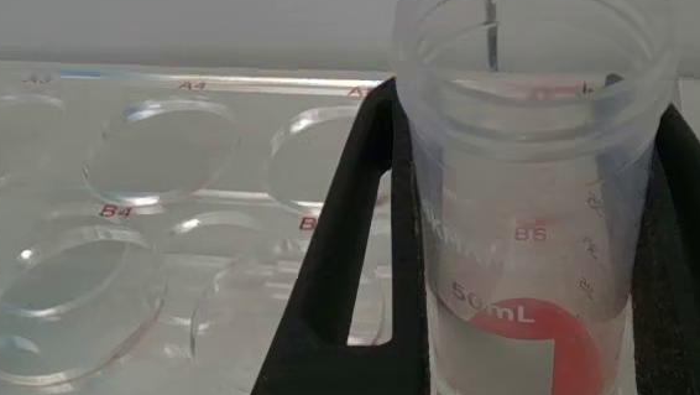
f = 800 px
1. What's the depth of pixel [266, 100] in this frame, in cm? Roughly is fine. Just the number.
28
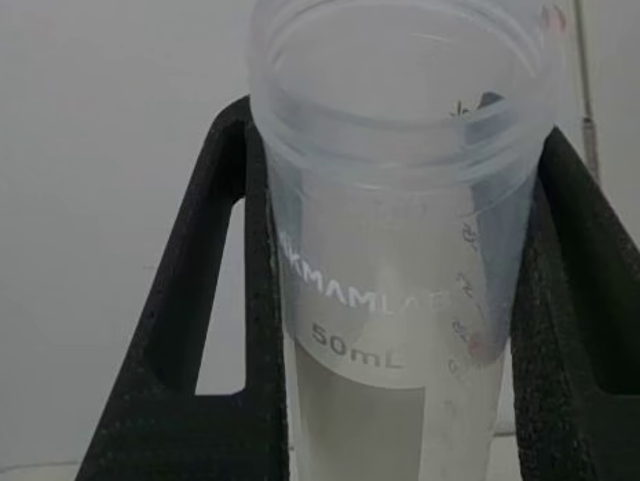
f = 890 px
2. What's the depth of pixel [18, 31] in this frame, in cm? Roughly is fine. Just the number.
35
